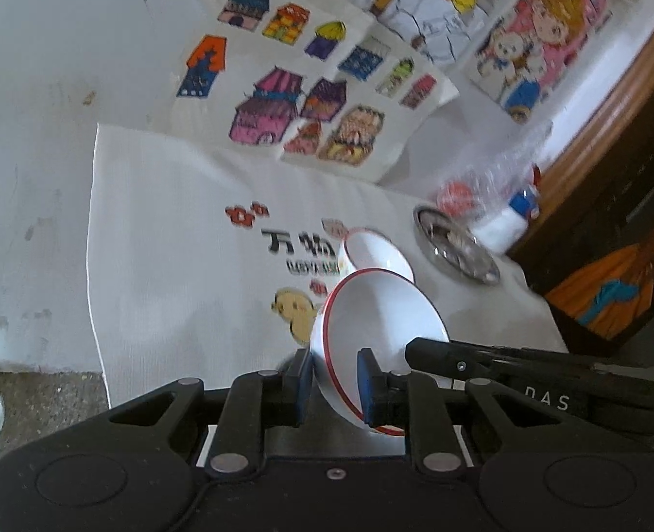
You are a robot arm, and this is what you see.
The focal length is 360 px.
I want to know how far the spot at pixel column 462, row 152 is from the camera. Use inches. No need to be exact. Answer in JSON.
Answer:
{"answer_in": 25}
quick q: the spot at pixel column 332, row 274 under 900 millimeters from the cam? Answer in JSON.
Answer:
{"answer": true}
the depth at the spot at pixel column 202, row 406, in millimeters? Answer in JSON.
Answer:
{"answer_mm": 91}
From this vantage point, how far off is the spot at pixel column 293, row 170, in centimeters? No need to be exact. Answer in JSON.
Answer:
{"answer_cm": 49}
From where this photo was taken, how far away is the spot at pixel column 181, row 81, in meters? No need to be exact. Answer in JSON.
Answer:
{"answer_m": 0.35}
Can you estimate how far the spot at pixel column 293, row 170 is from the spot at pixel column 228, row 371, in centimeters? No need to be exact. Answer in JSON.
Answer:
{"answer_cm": 32}
